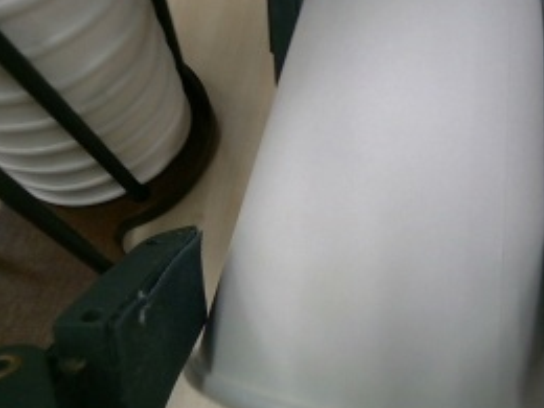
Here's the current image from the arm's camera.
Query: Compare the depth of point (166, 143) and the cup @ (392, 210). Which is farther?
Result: Point (166, 143)
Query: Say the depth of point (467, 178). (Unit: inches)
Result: 2.8 in
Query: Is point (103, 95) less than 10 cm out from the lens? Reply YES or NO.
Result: NO
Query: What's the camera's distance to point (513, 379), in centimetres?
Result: 6.5 cm
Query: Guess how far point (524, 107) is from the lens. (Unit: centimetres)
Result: 8.9 cm
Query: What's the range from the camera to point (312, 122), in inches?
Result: 3.4 in
